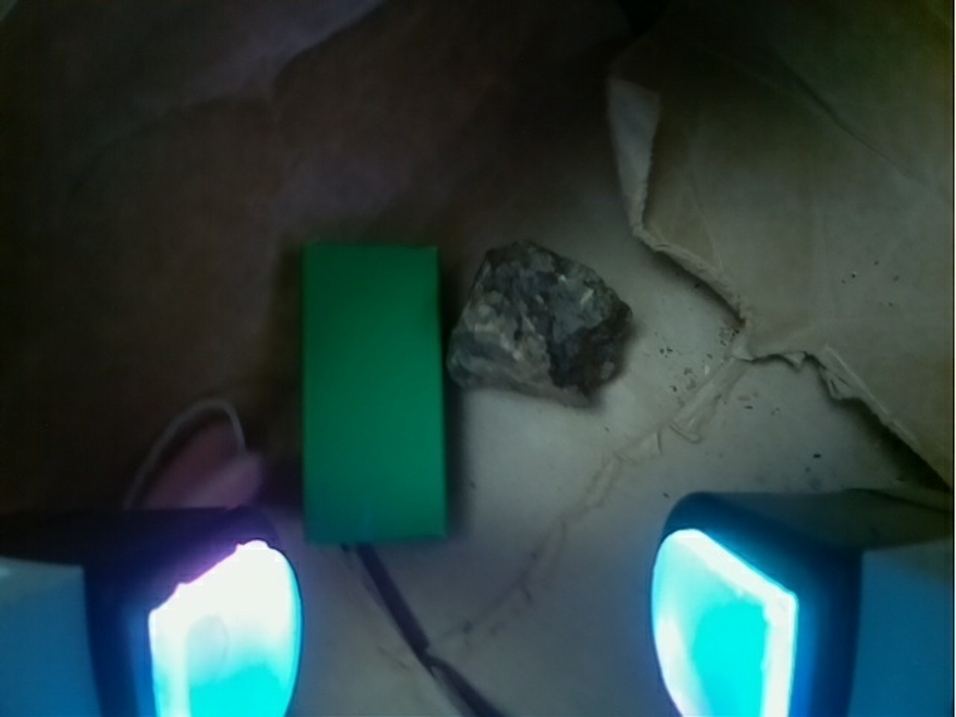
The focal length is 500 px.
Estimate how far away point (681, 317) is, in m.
0.106
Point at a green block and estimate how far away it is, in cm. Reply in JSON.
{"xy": [375, 392], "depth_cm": 9.9}
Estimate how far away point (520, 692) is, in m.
0.097
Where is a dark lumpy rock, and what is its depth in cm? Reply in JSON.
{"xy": [538, 320], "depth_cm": 8.9}
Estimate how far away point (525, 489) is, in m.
0.107
